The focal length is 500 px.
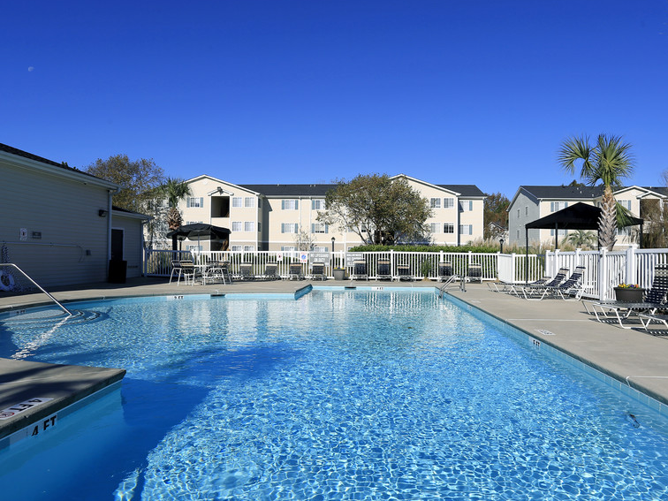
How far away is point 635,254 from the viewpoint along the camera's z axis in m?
9.97

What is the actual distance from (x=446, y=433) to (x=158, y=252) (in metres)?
19.3

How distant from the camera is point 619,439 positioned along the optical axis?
3518 millimetres

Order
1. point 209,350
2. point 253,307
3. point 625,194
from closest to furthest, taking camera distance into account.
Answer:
point 209,350 → point 253,307 → point 625,194

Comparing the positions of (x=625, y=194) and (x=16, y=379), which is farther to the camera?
(x=625, y=194)

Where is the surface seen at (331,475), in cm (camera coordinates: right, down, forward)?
(-1, 144, 317)

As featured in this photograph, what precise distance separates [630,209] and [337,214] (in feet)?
72.3

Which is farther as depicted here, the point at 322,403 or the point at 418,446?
the point at 322,403

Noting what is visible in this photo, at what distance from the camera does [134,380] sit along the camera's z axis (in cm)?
542

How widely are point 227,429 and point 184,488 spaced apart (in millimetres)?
934

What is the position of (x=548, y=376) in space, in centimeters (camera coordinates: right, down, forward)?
(235, 138, 531)

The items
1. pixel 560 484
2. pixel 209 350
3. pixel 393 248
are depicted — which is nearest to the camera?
pixel 560 484

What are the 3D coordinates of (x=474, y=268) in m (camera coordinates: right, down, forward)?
(5.64, 0.71, 19.72)

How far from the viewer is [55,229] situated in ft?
48.3

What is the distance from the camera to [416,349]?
7.07 metres

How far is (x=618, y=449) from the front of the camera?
3.37 metres

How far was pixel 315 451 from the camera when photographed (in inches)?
139

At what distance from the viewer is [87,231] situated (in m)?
16.4

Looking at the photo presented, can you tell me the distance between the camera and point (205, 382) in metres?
5.36

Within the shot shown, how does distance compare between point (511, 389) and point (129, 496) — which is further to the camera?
point (511, 389)

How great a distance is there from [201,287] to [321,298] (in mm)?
4053

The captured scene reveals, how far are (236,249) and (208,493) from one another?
125ft

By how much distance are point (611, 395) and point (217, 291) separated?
472 inches
